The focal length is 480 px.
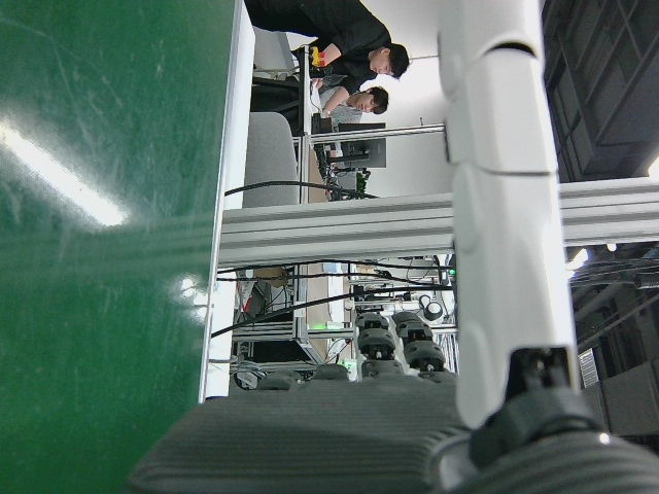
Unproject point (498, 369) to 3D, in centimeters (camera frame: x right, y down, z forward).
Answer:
(2.7, 1.9, 7.7)

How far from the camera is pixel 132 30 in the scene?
9.97 inches

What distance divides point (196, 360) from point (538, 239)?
0.936ft

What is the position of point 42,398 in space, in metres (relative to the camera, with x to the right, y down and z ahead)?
(-0.105, 0.054, 0.173)

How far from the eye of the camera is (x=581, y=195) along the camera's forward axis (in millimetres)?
494

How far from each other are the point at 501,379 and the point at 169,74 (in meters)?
0.29

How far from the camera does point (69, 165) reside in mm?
195

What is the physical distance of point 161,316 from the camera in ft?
0.89

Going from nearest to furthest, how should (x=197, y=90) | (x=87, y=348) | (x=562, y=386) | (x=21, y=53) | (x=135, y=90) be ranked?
(x=562, y=386) → (x=21, y=53) → (x=87, y=348) → (x=135, y=90) → (x=197, y=90)

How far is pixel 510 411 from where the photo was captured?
76mm

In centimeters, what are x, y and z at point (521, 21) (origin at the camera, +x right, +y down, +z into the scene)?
(3.5, -4.3, 8.8)

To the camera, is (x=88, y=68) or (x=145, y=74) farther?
(x=145, y=74)

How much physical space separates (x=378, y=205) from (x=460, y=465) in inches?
17.28

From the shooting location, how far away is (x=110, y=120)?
22.7 centimetres

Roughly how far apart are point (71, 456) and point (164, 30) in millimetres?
244

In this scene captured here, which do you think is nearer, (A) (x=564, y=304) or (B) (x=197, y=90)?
(A) (x=564, y=304)

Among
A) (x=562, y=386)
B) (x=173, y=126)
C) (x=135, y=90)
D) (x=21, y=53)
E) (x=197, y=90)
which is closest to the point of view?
(x=562, y=386)

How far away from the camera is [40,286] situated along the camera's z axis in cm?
17.5

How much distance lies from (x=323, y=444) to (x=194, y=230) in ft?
0.82

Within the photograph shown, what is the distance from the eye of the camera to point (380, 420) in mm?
112

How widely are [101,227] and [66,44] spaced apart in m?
0.08

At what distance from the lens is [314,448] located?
0.332ft

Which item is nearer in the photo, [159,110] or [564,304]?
[564,304]
